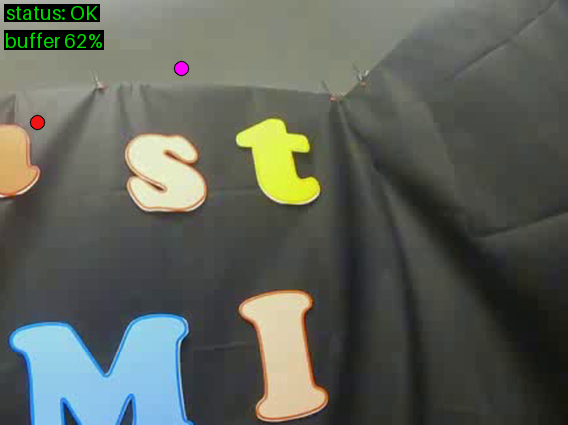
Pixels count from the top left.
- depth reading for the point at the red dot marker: 94.4 centimeters
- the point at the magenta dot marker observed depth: 277.7 centimeters
